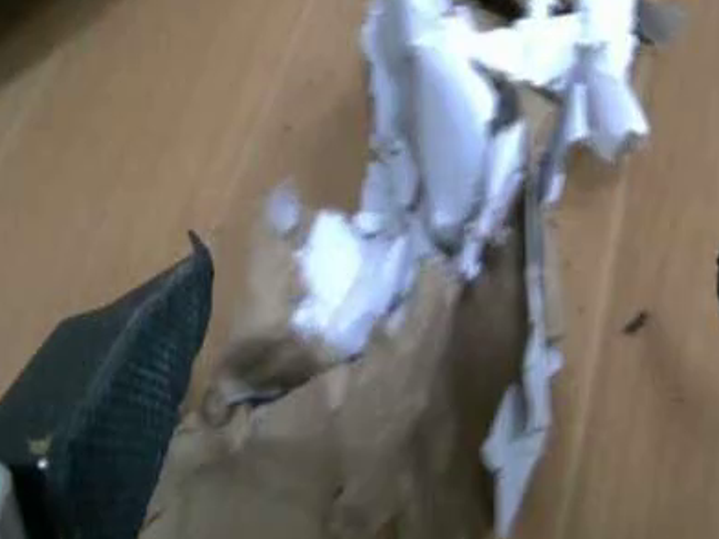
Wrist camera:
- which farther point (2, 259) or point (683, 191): Point (2, 259).
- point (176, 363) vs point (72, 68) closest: Point (176, 363).
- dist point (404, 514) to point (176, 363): 3 inches.
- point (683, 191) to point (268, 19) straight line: 7 inches.
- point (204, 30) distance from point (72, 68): 3 inches.
